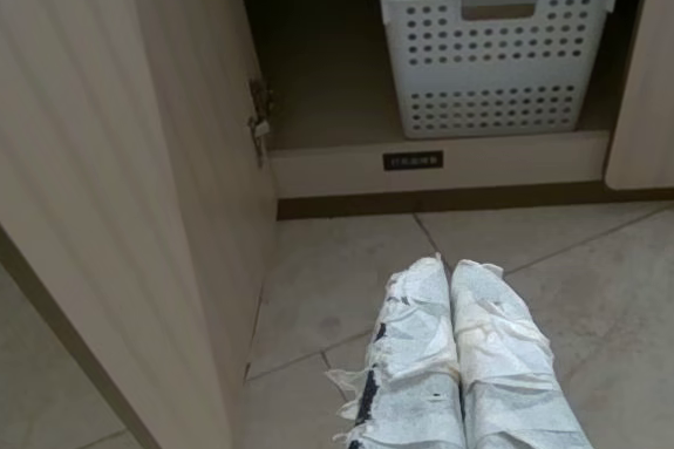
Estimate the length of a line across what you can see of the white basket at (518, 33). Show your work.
Real span ≈ 23.2 cm
Edge pixels: (390, 53), (603, 21)
Span in pixels = √((603 − 390)² + (53 − 21)²) = 215 px
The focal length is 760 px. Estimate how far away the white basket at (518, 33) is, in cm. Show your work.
Distance from the camera = focal length × real span / span in pixels = 760 × 23.2 / 215 = 82.0 cm
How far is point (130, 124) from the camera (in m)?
0.521
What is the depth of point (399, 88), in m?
0.892
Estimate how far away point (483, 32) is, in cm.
81.3
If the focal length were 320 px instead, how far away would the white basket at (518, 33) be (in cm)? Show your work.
Distance from the camera = focal length × real span / span in pixels = 320 × 23.2 / 215 = 34.5 cm
